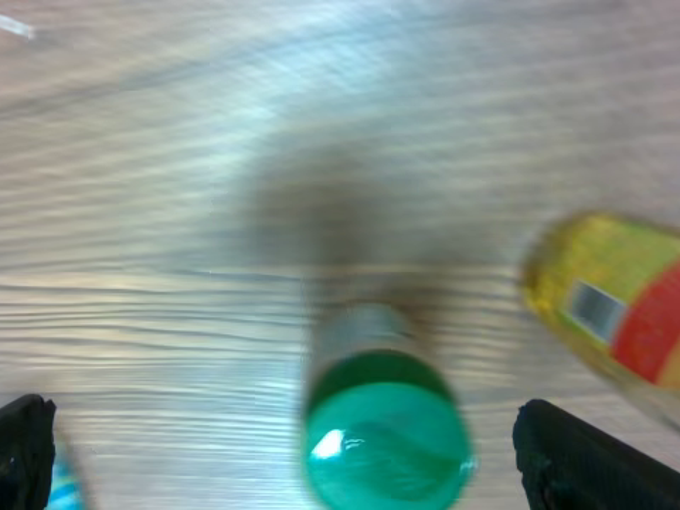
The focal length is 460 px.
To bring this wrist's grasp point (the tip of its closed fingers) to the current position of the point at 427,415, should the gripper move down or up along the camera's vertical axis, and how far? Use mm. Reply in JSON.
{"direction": "down", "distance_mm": 21}

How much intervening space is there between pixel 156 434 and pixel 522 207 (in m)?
0.238

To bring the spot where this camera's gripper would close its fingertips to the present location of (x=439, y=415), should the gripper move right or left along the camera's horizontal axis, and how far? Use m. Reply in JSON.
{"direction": "right", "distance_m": 0.043}

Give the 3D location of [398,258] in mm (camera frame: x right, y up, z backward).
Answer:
(29, -2, -240)

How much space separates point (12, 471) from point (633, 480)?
0.100m

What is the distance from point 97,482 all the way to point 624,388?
285mm

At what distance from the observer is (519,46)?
21.6cm

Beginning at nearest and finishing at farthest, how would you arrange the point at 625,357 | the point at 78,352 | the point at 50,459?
the point at 50,459 < the point at 625,357 < the point at 78,352

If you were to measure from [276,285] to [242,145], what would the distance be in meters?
0.074

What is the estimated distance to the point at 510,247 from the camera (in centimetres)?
24.0

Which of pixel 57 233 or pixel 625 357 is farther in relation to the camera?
pixel 57 233

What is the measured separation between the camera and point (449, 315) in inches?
9.78

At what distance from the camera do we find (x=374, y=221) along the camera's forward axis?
234 millimetres

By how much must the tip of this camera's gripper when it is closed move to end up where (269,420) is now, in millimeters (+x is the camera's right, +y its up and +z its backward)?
(-31, -61, -167)

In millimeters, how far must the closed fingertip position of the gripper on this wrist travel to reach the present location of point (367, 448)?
76

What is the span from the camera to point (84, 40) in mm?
207

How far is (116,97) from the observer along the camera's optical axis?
0.214 metres

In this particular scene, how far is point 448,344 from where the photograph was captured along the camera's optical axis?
0.829 feet

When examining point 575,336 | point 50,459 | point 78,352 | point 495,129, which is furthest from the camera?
point 78,352

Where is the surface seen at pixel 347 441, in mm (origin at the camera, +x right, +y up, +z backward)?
(2, -64, -160)

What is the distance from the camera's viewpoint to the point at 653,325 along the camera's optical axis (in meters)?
0.161

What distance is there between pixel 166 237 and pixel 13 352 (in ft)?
0.387

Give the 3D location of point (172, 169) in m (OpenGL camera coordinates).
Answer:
(-0.084, 0.043, -0.224)

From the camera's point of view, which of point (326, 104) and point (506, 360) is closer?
point (326, 104)

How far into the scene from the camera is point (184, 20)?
207 millimetres

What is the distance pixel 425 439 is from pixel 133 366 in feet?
0.562
